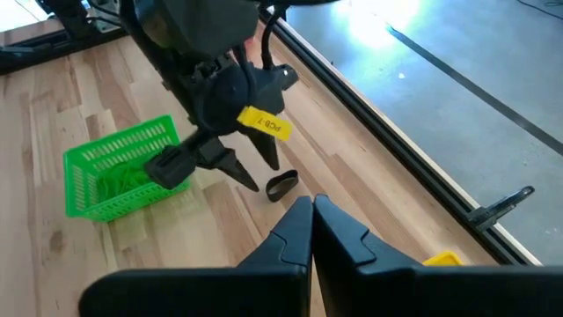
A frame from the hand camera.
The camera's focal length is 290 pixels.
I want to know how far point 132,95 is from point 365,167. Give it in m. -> About 0.442 m apart.
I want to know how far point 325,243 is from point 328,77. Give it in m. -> About 0.479 m apart.
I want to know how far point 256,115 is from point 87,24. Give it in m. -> About 0.613 m apart.
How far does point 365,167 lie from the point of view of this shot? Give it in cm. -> I'd estimate 42.5 cm.
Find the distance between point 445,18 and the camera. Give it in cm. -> 213.7 cm.
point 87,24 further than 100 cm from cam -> no
